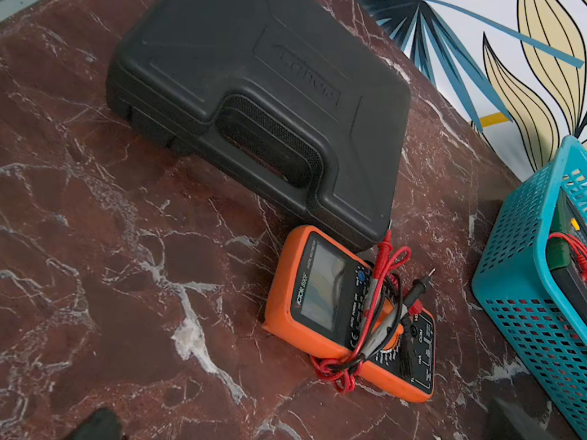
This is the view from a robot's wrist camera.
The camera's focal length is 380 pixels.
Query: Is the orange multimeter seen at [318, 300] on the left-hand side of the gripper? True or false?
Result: False
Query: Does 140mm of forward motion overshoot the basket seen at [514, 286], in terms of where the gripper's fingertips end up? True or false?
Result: False
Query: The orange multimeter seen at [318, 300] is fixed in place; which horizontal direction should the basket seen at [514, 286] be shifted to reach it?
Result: Left
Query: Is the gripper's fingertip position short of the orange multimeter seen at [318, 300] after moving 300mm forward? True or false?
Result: False
